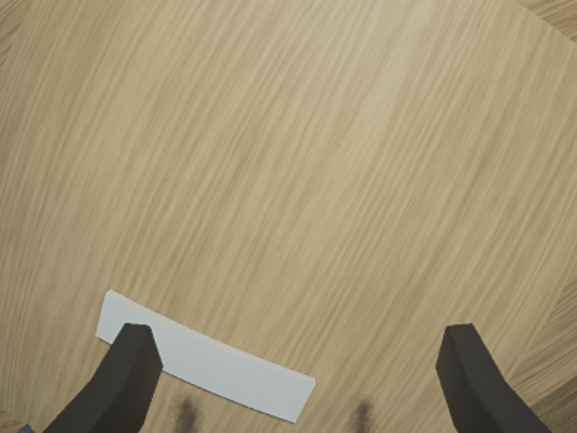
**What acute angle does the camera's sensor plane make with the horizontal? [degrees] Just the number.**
10

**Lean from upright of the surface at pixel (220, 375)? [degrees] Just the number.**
90

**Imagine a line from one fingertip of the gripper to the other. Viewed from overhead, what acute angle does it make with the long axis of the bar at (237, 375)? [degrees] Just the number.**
23

